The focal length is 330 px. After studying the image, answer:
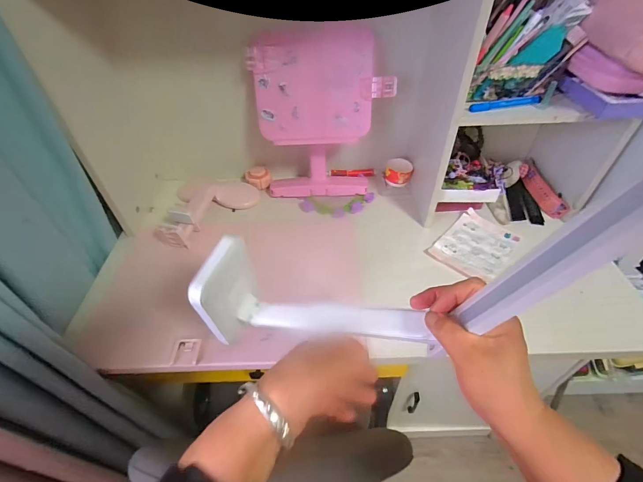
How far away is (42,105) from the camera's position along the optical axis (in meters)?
0.528

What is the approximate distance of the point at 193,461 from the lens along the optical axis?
0.233 meters

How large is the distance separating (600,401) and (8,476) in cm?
157.4

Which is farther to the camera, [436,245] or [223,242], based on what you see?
[436,245]

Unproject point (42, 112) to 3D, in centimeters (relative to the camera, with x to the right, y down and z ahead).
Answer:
(-44.3, -20.4, 52.9)

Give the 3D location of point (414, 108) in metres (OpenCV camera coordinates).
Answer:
(0.207, -0.293, 0.737)

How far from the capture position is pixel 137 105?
77.6 cm

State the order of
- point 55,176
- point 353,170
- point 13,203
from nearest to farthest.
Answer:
1. point 13,203
2. point 55,176
3. point 353,170

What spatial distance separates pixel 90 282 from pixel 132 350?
206 mm

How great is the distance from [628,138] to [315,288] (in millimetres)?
617

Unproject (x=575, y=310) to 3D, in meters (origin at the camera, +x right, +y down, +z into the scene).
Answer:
(0.514, 0.141, 0.674)

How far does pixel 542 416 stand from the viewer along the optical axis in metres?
0.235

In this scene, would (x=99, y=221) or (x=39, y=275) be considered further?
(x=99, y=221)

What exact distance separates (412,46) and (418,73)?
2.06 inches

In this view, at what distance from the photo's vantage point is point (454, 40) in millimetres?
650

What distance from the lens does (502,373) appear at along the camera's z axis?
9.49 inches

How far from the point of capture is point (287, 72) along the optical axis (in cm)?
64.1

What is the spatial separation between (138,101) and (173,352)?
0.595 meters

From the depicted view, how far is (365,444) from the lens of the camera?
1.564ft

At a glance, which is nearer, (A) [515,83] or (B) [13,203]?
(B) [13,203]

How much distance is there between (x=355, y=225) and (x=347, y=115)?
226mm

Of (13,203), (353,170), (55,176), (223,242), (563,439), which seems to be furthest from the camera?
(353,170)

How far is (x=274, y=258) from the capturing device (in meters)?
0.697
